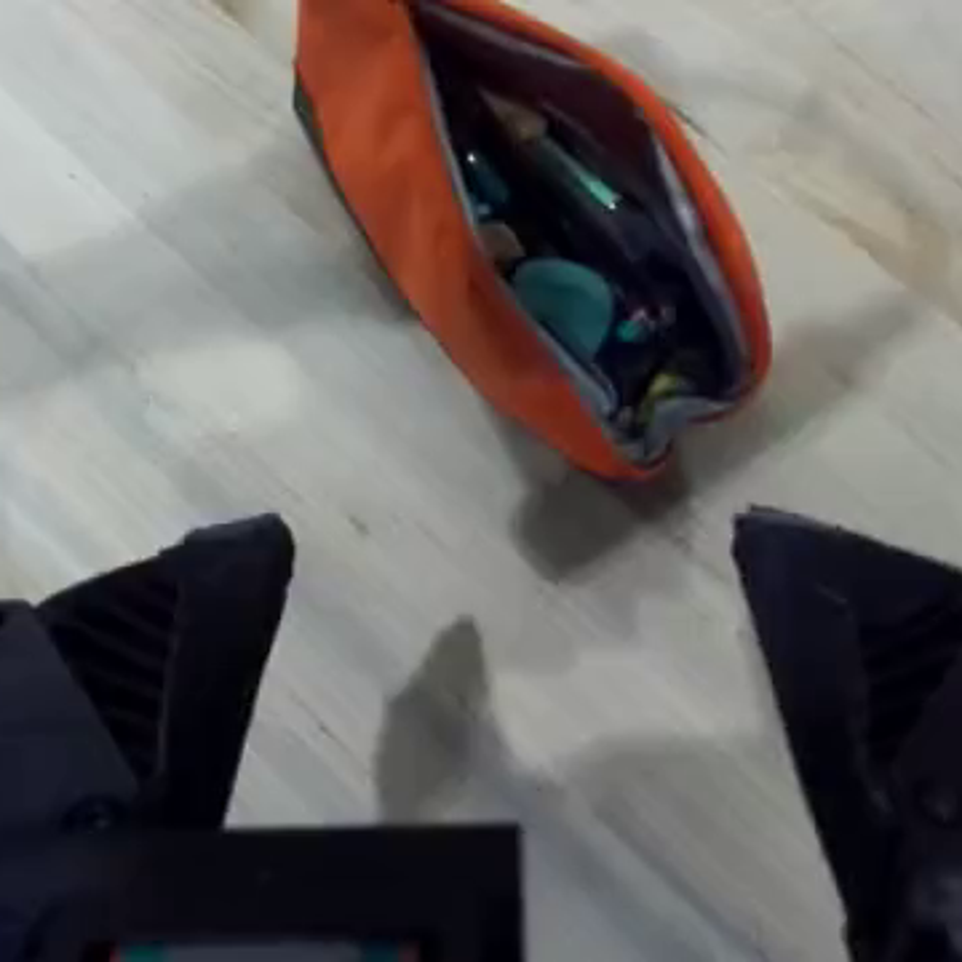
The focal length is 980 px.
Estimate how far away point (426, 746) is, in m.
0.358
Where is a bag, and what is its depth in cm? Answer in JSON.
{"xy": [522, 177], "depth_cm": 36.2}
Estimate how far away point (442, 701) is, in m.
0.360
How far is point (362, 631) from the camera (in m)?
0.368
